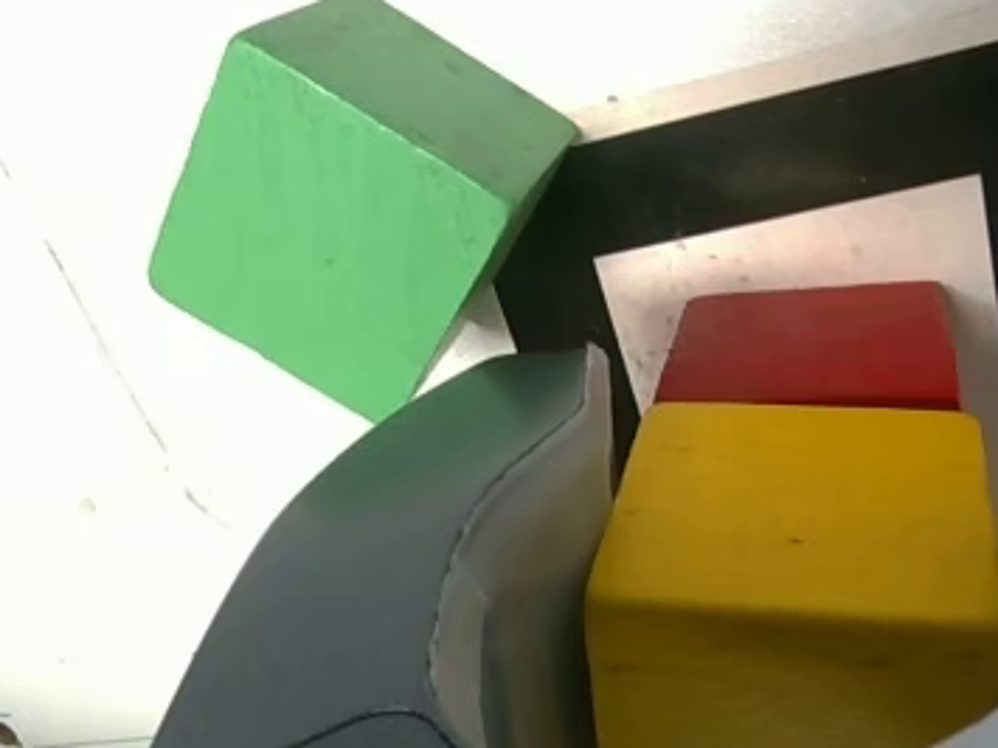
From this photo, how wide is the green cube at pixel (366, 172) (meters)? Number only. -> 0.040
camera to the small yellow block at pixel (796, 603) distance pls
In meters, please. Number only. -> 0.105
